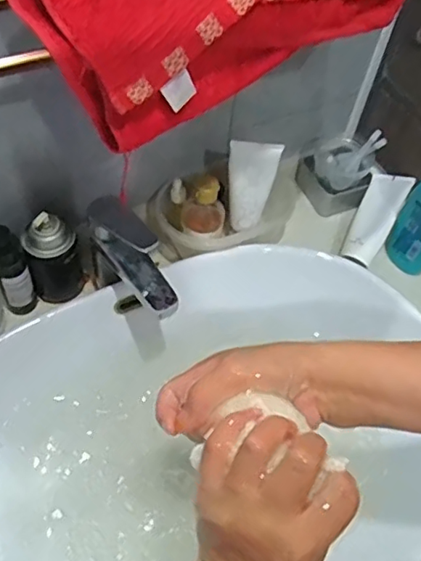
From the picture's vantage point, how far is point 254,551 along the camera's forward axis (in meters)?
0.33

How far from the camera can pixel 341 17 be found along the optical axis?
18.88 inches

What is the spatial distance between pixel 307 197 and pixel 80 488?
504 millimetres

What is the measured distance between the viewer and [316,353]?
0.41 meters

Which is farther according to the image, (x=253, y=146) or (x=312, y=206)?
(x=312, y=206)

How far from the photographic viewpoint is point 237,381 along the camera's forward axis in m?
0.40

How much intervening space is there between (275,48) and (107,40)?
15.8 centimetres

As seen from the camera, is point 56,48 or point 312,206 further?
point 312,206

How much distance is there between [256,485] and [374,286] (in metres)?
0.40

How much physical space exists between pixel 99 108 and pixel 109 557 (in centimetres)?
43.3

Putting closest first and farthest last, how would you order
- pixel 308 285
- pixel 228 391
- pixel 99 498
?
pixel 228 391 < pixel 99 498 < pixel 308 285

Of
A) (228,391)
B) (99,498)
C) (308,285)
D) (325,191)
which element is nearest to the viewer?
(228,391)

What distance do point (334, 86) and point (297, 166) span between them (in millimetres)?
124

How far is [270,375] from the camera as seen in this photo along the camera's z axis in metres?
0.40

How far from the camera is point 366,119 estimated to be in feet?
2.67

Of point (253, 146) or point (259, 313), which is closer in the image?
point (253, 146)

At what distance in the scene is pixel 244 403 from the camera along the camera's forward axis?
382mm

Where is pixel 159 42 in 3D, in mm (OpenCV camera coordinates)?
(-39, -183, 422)

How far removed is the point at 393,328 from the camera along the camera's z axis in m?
0.69

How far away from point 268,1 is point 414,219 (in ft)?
1.24

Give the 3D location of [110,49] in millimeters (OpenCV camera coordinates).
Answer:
(-74, -171, 405)

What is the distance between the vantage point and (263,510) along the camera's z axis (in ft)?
1.08

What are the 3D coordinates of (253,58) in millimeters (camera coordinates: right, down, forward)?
(38, -193, 481)
